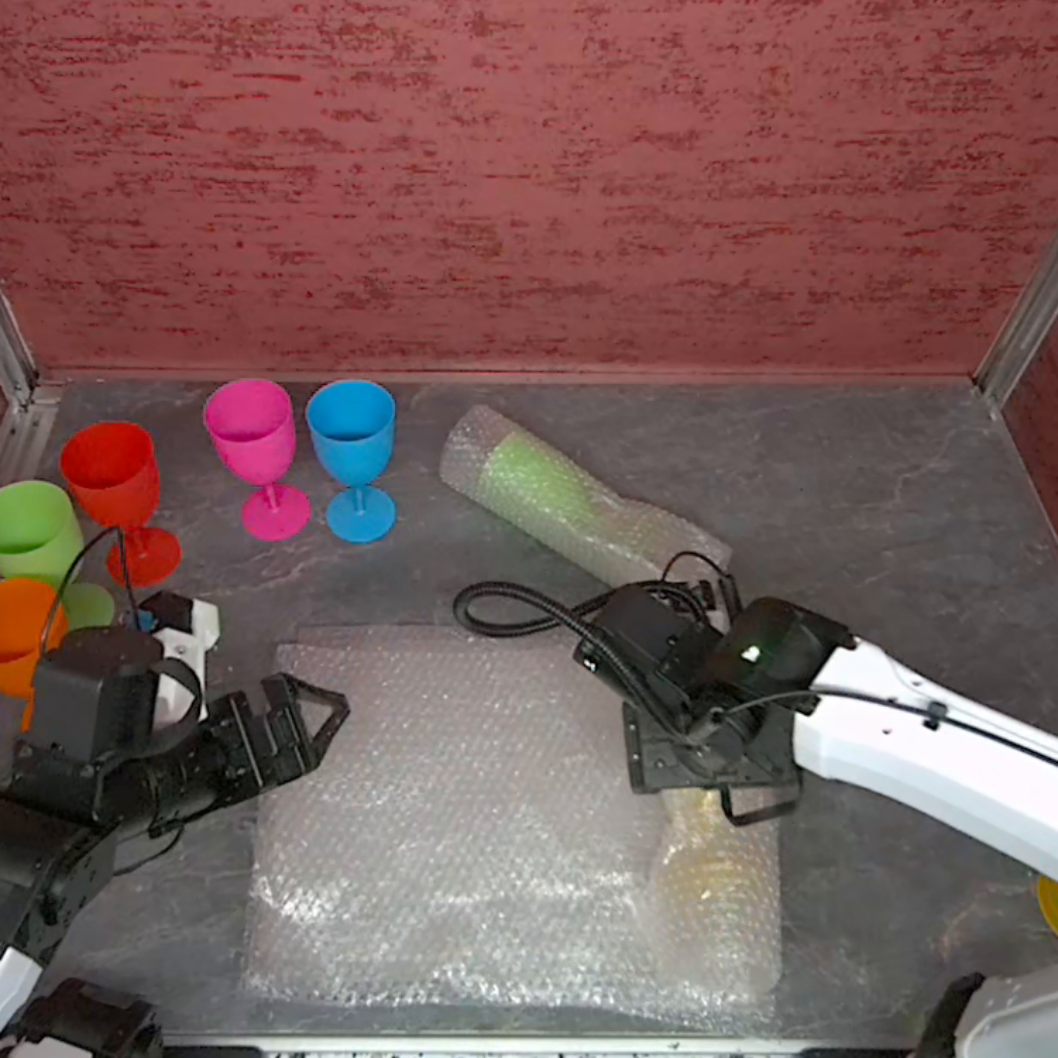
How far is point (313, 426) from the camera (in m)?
0.971
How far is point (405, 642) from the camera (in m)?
0.979
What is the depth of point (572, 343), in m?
1.219
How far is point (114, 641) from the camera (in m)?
0.586
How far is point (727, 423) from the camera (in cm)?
119.7
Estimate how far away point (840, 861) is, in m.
0.873
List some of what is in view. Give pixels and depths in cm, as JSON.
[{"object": "blue glass in bubble wrap", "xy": [353, 421], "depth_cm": 99.7}, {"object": "pink glass in bubble wrap", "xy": [253, 426], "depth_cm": 99.1}, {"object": "red wine glass", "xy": [112, 477], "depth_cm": 92.6}]
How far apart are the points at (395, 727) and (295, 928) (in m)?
0.188
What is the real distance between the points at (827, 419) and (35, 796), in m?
0.959
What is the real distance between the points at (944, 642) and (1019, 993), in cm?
45.1
